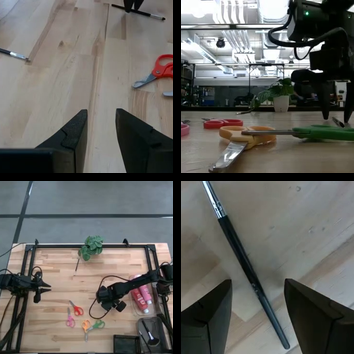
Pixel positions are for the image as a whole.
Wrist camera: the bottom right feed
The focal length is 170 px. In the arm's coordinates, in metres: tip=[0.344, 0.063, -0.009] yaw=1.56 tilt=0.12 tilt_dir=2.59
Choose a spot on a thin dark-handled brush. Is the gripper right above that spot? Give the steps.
Thin dark-handled brush: at (238, 252)
Spot straight below the gripper: (261, 286)
Offset right in the picture ≈ -0.015 m
Offset up in the picture ≈ 0.024 m
Picture right, in the arm's axes = (cos(yaw), sin(yaw)) = (cos(1.56), sin(1.56)) = (0.011, 1.000)
Picture up, in the arm's axes = (-sin(yaw), cos(yaw)) = (-1.000, 0.011)
Move = offset right · picture right + offset up · picture up = -0.015 · (0.011, 1.000) + 0.024 · (-1.000, 0.011) = (-0.024, -0.015) m
New position = tip + move = (0.344, 0.063) + (-0.024, -0.015) = (0.320, 0.048) m
Length of the move = √((-0.024)² + (-0.015)²) = 0.028 m
Lined up (within 0.02 m)? 0.028 ≥ 0.02, so no
